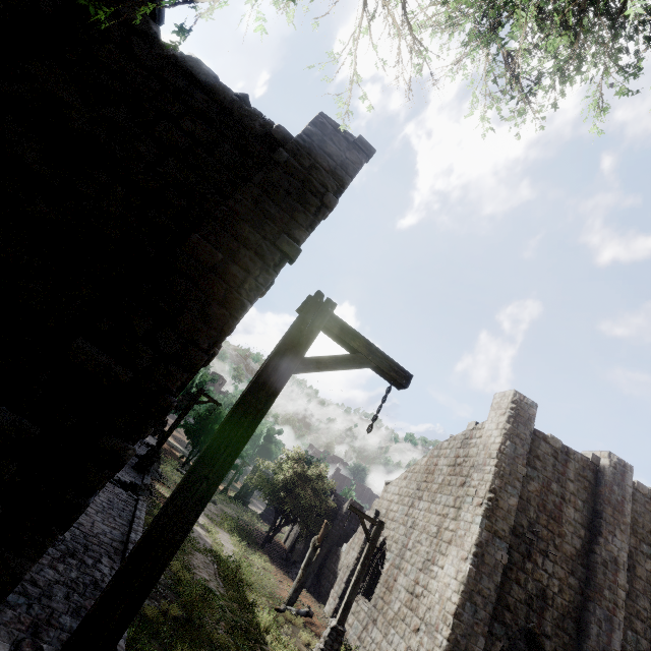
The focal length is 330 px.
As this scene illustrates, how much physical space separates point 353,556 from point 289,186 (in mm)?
21367

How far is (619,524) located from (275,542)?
28.7 m

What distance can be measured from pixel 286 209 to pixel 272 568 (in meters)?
22.0

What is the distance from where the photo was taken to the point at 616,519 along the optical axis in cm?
1346

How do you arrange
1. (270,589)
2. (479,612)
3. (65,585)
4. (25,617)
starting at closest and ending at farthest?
(25,617) < (65,585) < (479,612) < (270,589)

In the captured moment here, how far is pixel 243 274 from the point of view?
4.93m

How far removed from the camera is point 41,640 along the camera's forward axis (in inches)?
162

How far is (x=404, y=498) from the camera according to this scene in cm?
1873

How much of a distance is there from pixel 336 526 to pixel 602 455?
701 inches

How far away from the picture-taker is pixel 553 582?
12375 millimetres

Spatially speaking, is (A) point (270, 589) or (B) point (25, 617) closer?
(B) point (25, 617)

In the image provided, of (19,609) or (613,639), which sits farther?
(613,639)

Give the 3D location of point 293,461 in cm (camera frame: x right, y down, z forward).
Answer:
(-256, 1086, 2603)

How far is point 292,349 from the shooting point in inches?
132

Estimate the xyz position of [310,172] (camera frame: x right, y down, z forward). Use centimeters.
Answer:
(-27, -278, 591)

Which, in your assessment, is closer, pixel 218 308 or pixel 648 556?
pixel 218 308

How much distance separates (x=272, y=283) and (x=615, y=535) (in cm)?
1732

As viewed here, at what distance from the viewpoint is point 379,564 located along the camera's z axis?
17891 mm

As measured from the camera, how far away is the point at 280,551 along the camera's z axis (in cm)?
2873

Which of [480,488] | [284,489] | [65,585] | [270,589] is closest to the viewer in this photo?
[65,585]

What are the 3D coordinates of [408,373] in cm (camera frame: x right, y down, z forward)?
(98, 57, 384)

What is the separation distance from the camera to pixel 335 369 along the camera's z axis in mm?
3543

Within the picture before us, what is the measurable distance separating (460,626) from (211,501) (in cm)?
2570
